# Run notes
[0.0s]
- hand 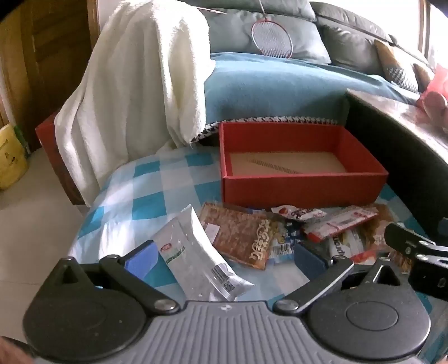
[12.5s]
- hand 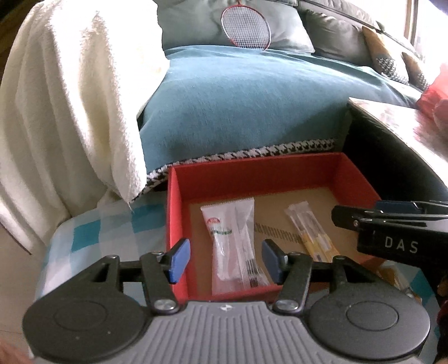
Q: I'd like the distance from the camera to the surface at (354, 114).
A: 30.2 cm
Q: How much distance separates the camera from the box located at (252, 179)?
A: 30.9 cm
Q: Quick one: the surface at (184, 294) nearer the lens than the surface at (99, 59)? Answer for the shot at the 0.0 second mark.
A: yep
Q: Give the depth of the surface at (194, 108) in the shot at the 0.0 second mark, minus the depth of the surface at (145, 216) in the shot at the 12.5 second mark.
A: 4.8 cm
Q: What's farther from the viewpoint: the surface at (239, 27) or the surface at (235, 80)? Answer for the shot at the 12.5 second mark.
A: the surface at (239, 27)
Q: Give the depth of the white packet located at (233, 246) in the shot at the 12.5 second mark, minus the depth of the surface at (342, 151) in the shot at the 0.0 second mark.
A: -16.8 cm
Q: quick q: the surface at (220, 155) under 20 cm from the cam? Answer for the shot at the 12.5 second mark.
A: nope
